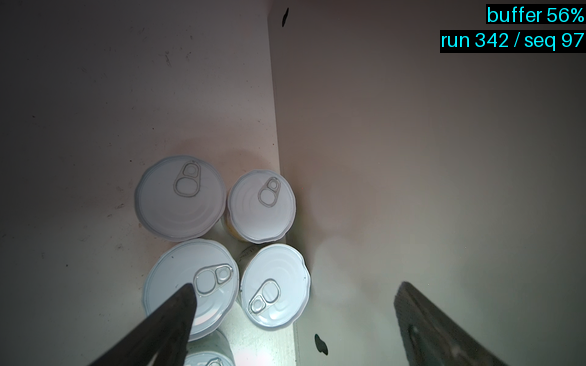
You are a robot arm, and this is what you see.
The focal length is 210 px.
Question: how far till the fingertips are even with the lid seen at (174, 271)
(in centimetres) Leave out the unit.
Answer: 6.1

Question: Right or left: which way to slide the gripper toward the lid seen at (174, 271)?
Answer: left

